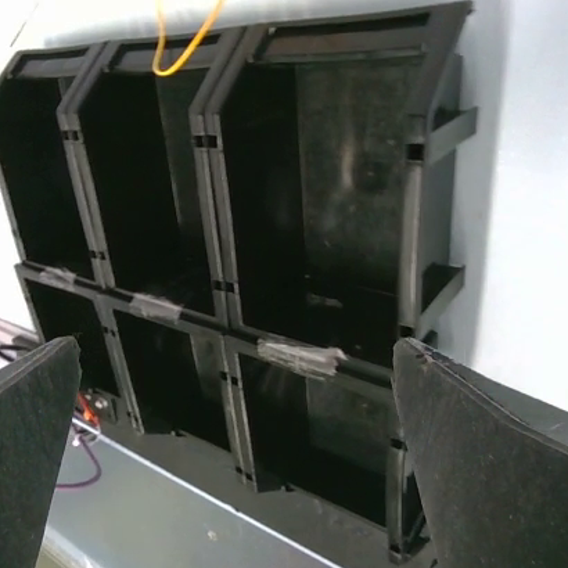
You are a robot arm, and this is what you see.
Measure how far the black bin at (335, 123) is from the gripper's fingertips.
Approximately 221 mm

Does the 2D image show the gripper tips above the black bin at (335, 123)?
No

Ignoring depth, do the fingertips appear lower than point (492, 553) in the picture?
No

